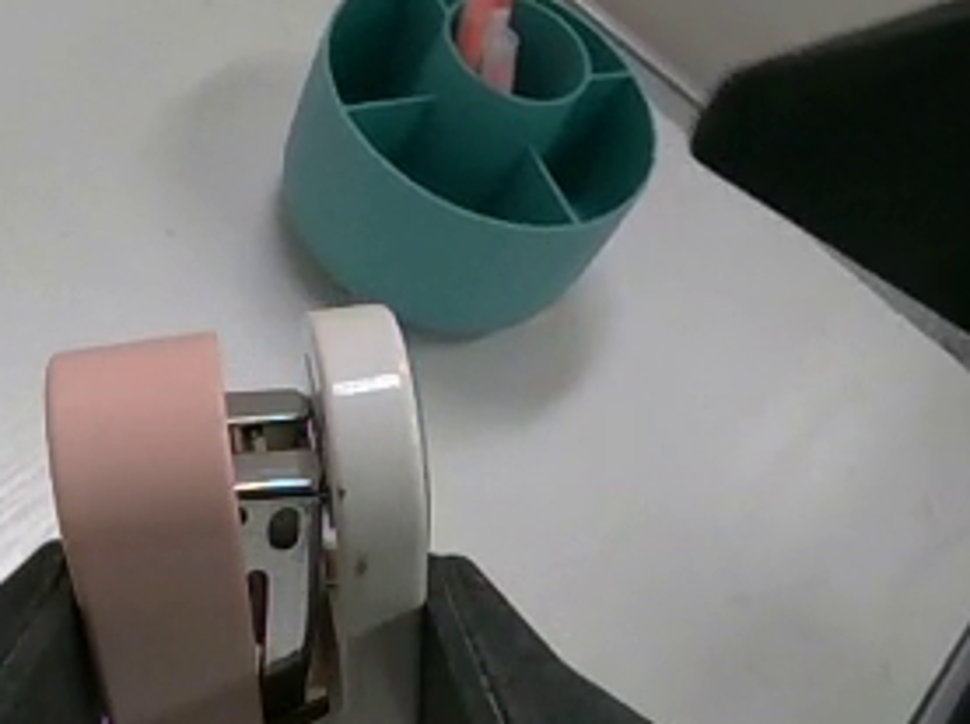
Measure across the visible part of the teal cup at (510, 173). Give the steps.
True span ≈ 14.7 cm
Edge pixels: (306, 92), (622, 218)
Apparent span = √((622 − 306)² + (218 − 92)²) = 340 px
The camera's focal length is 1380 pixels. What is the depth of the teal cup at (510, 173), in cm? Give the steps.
Depth = focal length × true span ÷ apparent span = 1380 × 14.7 ÷ 340 = 59.7 cm
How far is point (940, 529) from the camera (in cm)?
64.7
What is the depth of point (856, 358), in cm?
69.2
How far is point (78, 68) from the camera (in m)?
0.637
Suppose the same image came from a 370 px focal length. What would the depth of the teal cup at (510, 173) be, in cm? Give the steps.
Depth = focal length × true span ÷ apparent span = 370 × 14.7 ÷ 340 = 16.0 cm
